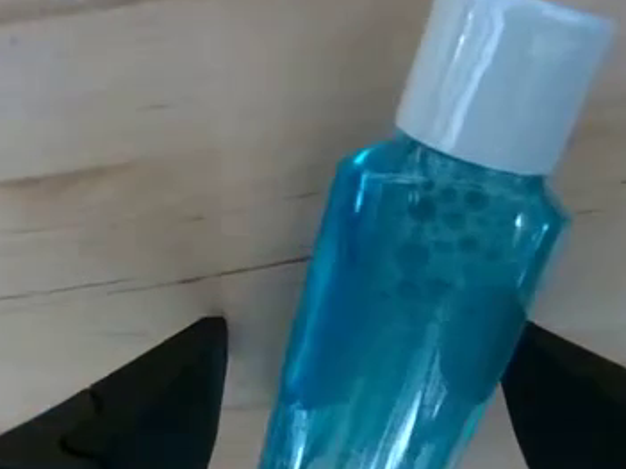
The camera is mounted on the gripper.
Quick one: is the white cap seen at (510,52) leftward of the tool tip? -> No
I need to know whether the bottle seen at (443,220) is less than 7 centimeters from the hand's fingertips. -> Yes
